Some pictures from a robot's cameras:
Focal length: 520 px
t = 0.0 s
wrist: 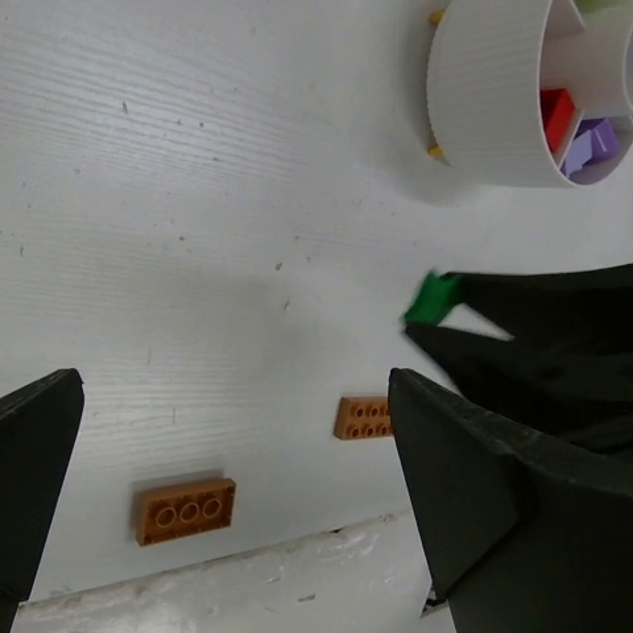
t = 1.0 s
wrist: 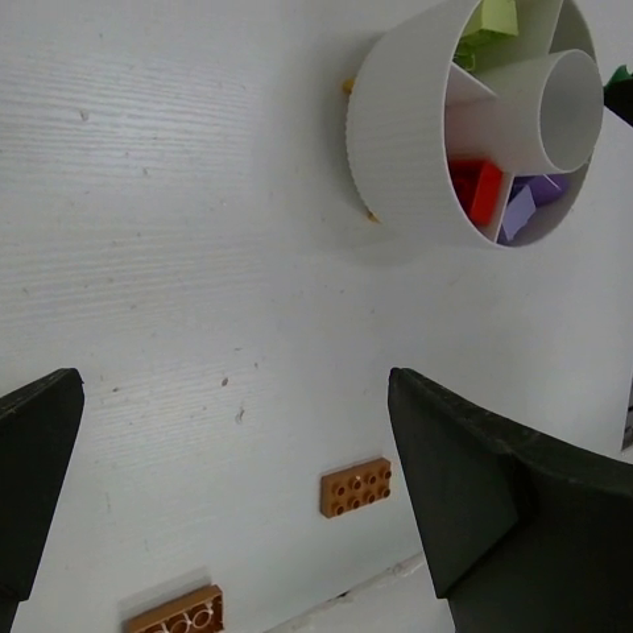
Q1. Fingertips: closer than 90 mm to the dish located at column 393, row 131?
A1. no

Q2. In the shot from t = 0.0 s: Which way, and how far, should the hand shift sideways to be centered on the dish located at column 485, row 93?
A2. 148 mm right

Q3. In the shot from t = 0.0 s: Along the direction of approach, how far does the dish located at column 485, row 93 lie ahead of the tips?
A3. 220 mm

